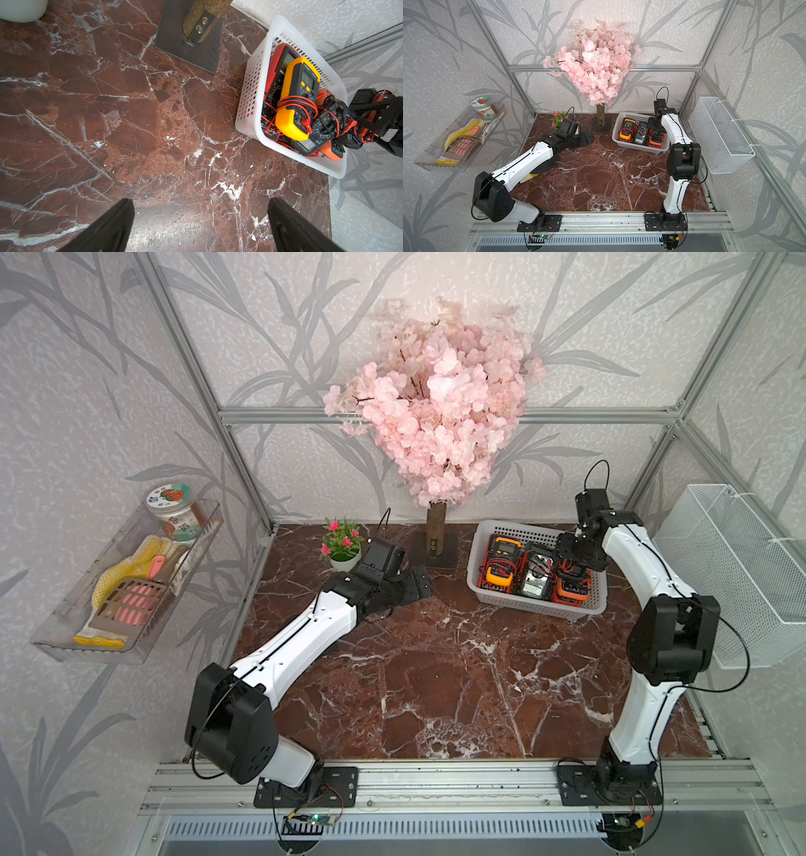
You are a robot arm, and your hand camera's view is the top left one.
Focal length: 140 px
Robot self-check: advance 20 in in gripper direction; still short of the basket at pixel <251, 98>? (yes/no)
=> no
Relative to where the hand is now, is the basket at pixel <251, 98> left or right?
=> right
